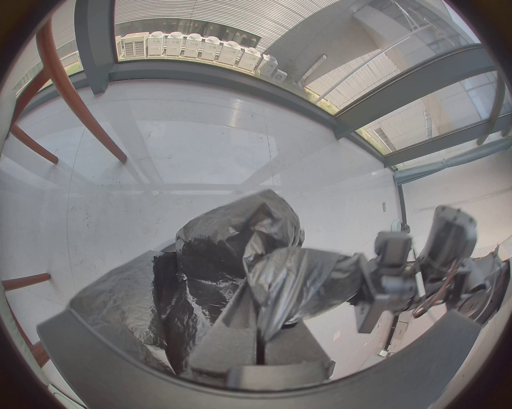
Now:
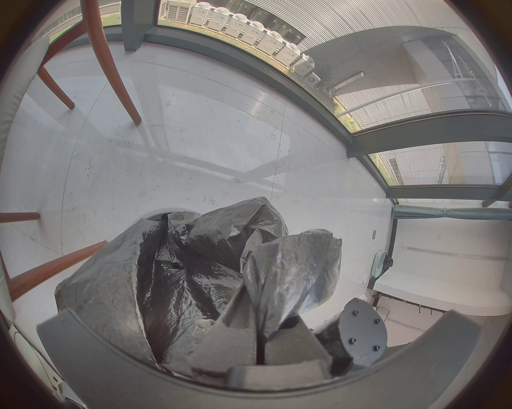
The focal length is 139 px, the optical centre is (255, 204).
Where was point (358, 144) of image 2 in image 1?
[343, 124]
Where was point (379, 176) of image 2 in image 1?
[371, 149]
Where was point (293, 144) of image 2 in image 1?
[281, 141]
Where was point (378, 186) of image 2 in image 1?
[373, 159]
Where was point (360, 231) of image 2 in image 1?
[370, 208]
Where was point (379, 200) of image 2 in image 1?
[378, 172]
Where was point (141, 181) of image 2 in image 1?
[142, 217]
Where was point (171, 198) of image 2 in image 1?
[176, 227]
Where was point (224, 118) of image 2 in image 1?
[207, 135]
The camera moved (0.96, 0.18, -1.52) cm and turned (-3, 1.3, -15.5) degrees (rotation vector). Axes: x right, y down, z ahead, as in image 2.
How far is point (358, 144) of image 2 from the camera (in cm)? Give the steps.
Match in image 1: (343, 124)
Lens distortion: too large to triangulate
Depth ≈ 83.2 cm
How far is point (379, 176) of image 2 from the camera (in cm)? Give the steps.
Match in image 1: (371, 149)
Lens distortion: too large to triangulate
Depth ≈ 122.4 cm
